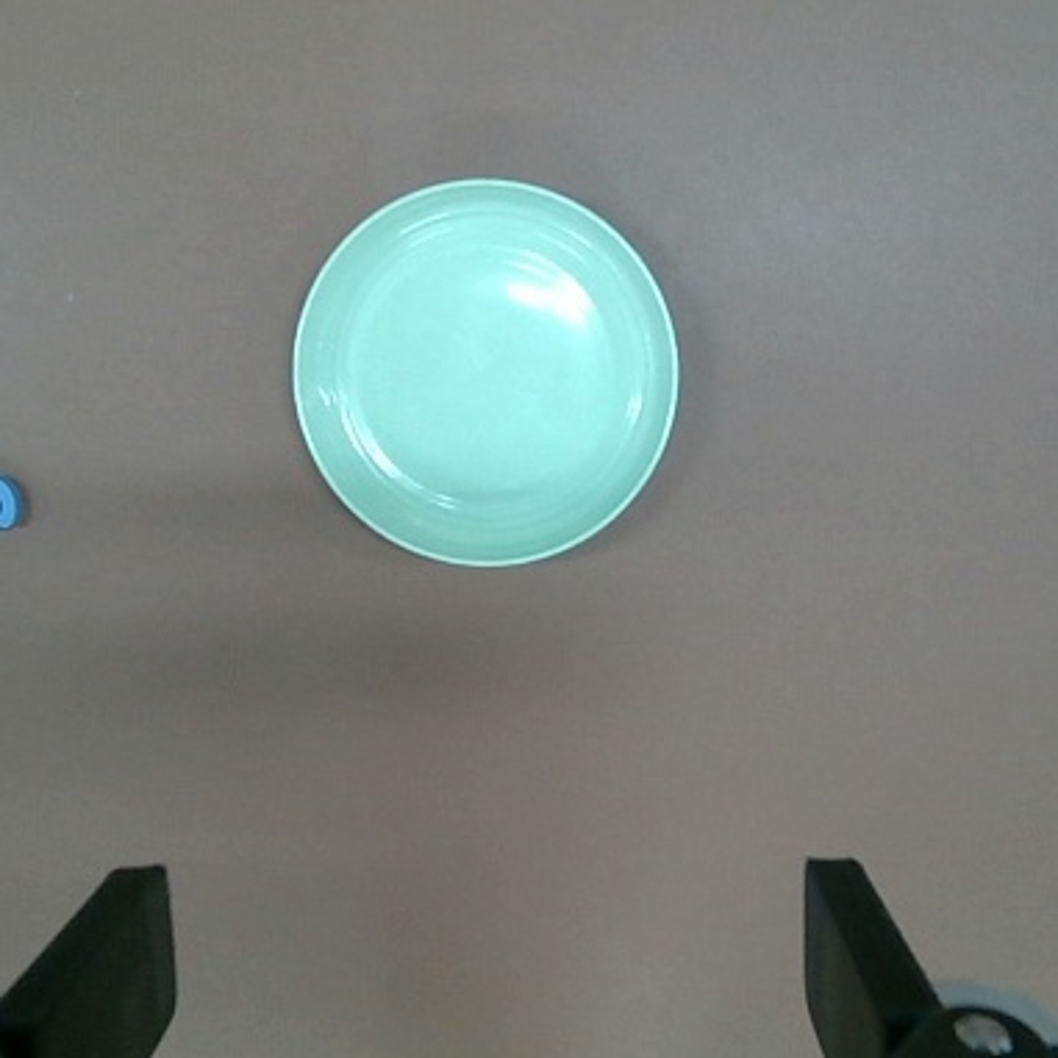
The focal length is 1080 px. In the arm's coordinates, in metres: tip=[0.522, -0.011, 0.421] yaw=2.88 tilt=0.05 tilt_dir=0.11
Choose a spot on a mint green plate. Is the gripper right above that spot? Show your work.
Mint green plate: pixel (487, 340)
Going straight down, the gripper lands at: (566, 498)
Gap right in the picture ~ -0.041 m
Gap up in the picture ~ 0.084 m
Picture right, in the arm's axes = (cos(yaw), sin(yaw)) = (cos(2.88), sin(2.88)) = (-0.966, 0.259)
Picture up, in the arm's axes = (-sin(yaw), cos(yaw)) = (-0.259, -0.966)
Move = gap right * picture right + gap up * picture up = -0.041 * (-0.966, 0.259) + 0.084 * (-0.259, -0.966) = (0.018, -0.092) m
Goal = tip + move = (0.522, -0.011) + (0.018, -0.092) = (0.540, -0.103) m
Length of the move = sqrt(0.018**2 + (-0.092)**2) = 0.094 m
Lined up (within 0.02 m)? 0.094 >= 0.02, so no
